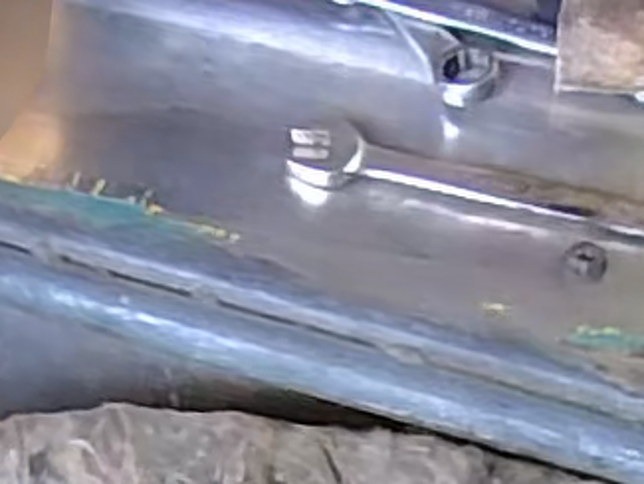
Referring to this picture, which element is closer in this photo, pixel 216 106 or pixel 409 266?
pixel 409 266

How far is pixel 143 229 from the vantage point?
35.3cm

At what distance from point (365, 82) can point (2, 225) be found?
12.9 cm

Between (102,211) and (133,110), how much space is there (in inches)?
2.16

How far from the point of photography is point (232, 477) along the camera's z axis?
0.985 ft

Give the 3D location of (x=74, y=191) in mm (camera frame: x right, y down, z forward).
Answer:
(-78, -16, 363)

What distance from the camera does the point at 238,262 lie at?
1.129 feet

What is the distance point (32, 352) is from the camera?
1.278 feet

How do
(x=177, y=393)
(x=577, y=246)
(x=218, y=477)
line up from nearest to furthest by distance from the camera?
(x=218, y=477) < (x=577, y=246) < (x=177, y=393)

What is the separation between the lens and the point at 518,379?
314 millimetres

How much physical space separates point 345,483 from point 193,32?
0.182 m

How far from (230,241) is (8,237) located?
0.228 feet

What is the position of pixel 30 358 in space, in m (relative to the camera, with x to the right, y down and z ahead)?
(-0.098, 0.039, 0.391)

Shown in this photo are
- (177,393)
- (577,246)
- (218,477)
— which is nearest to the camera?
(218,477)

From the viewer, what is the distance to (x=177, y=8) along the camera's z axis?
41.1 cm

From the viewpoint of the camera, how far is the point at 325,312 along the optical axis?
1.101ft

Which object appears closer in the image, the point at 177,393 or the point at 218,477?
the point at 218,477

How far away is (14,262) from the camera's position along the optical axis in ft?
1.152

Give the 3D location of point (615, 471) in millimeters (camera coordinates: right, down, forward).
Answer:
(77, 60, 300)

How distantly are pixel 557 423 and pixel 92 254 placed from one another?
0.147 metres

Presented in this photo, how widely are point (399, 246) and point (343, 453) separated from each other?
0.074 metres

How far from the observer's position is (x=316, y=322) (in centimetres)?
33.5
